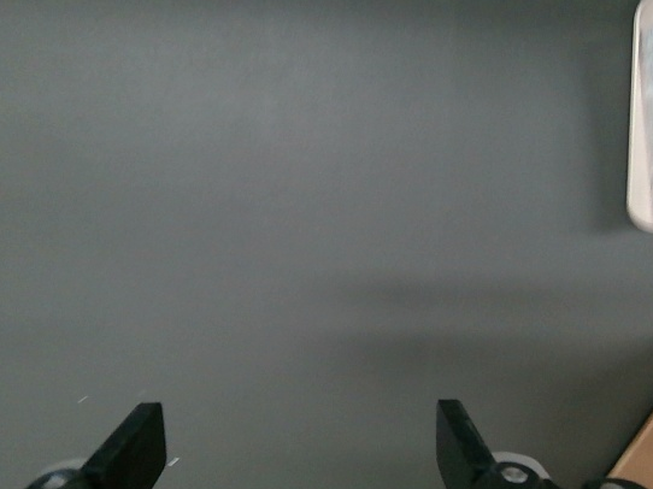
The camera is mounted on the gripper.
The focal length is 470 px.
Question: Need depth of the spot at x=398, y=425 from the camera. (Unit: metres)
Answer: 0.612 metres

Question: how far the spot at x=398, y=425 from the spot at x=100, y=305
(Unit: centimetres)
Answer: 42.0 centimetres

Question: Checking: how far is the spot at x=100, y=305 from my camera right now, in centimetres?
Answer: 60.5 centimetres

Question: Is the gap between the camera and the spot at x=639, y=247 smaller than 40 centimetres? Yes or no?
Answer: no

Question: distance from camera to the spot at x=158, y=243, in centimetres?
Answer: 58.5 centimetres

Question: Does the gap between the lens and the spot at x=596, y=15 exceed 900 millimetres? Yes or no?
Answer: no

